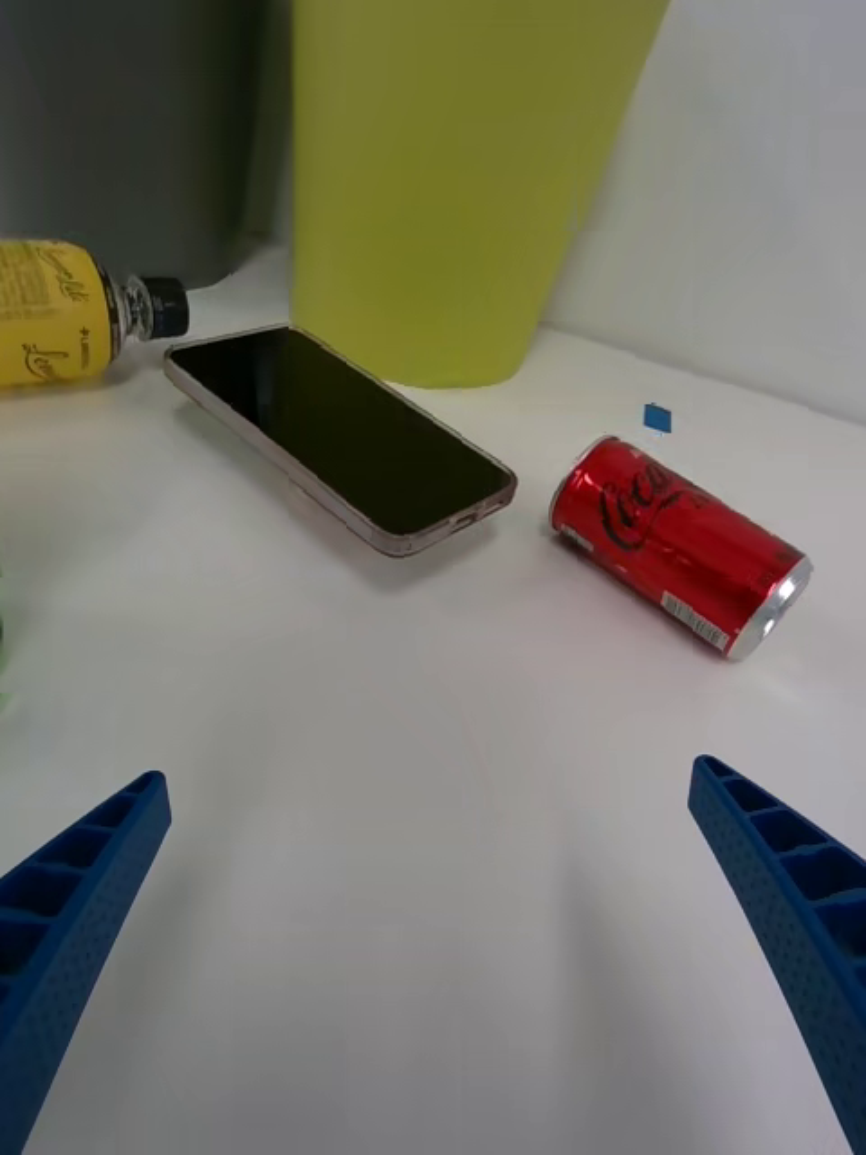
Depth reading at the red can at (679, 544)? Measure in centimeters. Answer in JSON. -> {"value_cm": 29.4}
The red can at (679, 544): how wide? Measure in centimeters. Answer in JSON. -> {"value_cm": 5.2}
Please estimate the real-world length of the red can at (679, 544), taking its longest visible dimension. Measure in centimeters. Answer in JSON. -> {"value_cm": 10.6}
